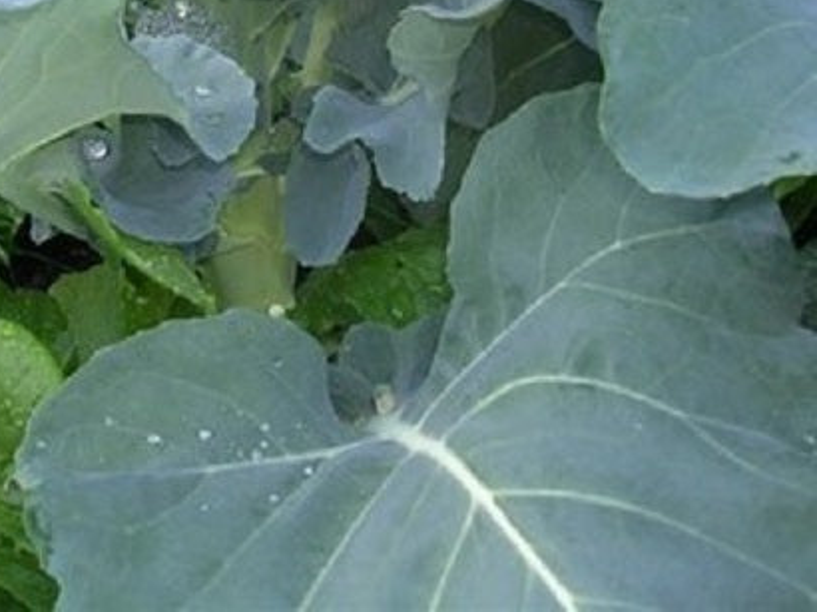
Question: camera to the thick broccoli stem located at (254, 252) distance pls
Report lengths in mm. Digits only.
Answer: 1218

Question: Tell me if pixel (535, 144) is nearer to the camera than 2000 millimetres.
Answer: Yes

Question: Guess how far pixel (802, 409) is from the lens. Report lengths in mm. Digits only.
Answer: 1000

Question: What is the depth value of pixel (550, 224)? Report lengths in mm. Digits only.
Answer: 1047

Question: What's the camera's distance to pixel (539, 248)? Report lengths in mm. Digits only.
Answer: 1047

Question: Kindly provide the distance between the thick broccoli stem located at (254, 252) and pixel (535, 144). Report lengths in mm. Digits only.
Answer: 188

